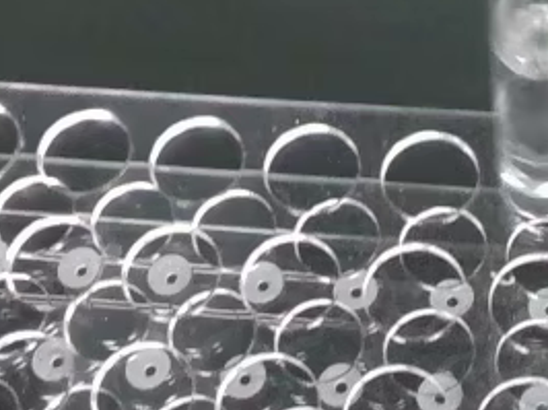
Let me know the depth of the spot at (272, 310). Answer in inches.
Its depth is about 12.2 inches.

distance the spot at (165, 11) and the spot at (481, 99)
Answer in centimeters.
approx 9.5 centimeters

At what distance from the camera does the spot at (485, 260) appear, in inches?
It's about 12.0 inches away.

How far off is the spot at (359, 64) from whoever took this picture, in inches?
The camera is 13.5 inches from the spot at (359, 64).

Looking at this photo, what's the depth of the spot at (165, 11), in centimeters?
About 36.2 centimeters from the camera.

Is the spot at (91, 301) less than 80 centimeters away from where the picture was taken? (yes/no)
yes

